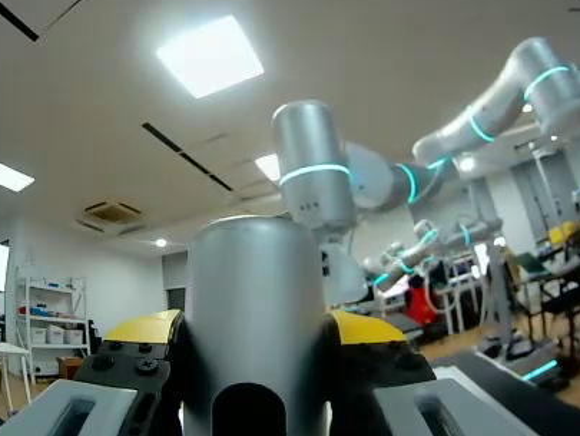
Input: Let me know the depth of the point at (321, 83). Report lengths in m. Tell me briefly.
Output: Somewhere near 2.3 m.
Input: Need depth of the point at (110, 36) from the camera. Report lengths in m. Tell me briefly.
Output: Its depth is about 1.4 m.
Input: If I drew a straight line from the point at (110, 36) to the point at (232, 35), how long would it be, in m? Tell me briefly.
Output: About 0.8 m.
Input: What depth does the camera see the point at (520, 197) at, in m? Tell me briefly.
Output: 4.6 m, roughly.
